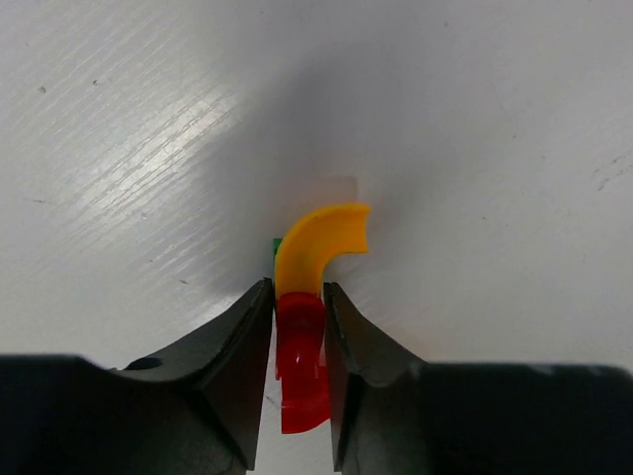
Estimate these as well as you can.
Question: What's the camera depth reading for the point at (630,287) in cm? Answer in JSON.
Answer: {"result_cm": 17.6}

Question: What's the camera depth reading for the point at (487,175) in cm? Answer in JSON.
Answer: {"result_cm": 15.0}

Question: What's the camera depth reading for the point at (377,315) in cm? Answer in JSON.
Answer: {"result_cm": 16.5}

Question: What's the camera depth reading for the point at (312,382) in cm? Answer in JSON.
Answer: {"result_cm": 14.5}

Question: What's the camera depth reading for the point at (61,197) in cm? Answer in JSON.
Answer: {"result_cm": 13.4}

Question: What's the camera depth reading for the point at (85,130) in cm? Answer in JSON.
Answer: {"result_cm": 12.8}

